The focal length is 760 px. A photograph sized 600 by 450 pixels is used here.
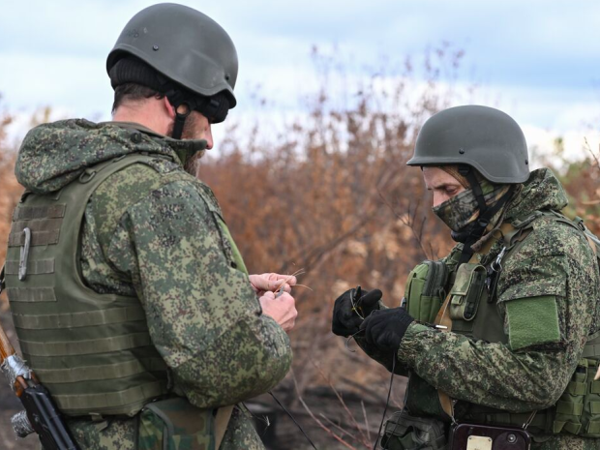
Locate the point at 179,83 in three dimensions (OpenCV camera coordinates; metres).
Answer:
(-0.37, -0.44, 2.34)

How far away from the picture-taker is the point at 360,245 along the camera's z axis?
802cm

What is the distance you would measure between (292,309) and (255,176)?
294 inches

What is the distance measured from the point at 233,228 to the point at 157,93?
7.02m

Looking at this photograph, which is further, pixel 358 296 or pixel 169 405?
pixel 358 296

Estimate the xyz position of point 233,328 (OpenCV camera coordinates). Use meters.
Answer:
(-0.18, 0.28, 2.03)

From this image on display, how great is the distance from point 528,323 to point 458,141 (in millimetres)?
829

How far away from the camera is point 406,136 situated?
914 centimetres

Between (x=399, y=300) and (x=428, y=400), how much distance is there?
5.55m

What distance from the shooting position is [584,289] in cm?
267

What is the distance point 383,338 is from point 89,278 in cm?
119

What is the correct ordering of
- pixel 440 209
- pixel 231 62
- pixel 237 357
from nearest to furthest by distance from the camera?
pixel 237 357 → pixel 231 62 → pixel 440 209

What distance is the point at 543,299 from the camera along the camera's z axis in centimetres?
260

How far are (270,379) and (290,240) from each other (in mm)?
6604

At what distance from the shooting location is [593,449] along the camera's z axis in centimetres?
281

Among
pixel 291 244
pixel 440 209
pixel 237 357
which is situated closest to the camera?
pixel 237 357

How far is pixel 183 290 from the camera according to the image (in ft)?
6.60

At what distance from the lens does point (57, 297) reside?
2.13 m

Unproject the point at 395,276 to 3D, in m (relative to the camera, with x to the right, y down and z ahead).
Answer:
(1.18, 0.63, 9.39)

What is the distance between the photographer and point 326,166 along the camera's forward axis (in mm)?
9277

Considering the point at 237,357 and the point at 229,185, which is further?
the point at 229,185

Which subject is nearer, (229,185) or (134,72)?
(134,72)

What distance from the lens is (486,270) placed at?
2.88 metres
